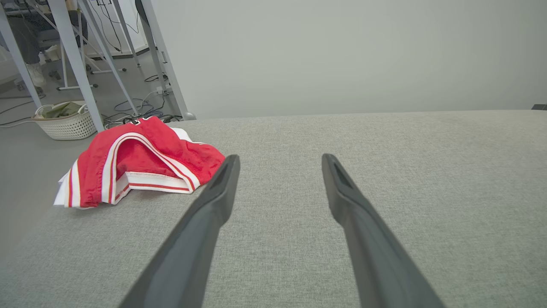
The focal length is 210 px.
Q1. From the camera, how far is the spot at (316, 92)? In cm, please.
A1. approximately 65 cm

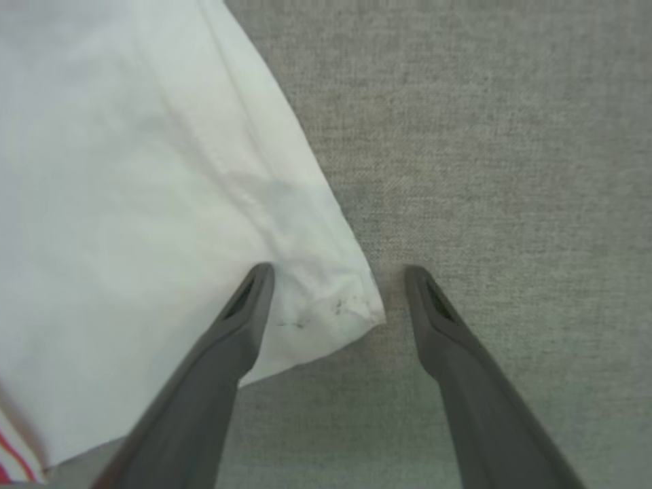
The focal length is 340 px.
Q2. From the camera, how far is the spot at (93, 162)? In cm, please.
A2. approximately 9 cm

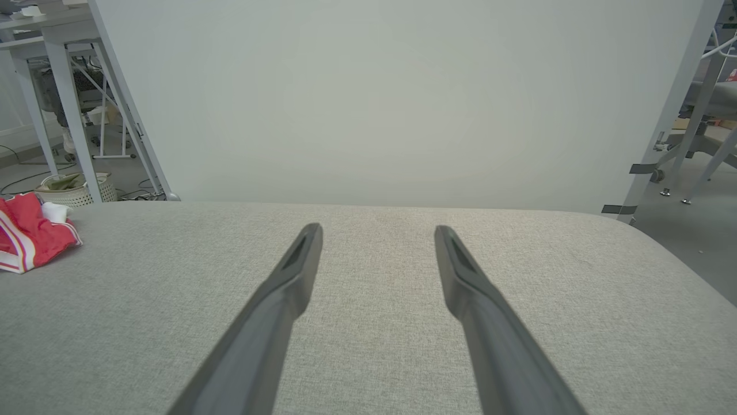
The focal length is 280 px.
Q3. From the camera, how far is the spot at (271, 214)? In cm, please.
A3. approximately 46 cm

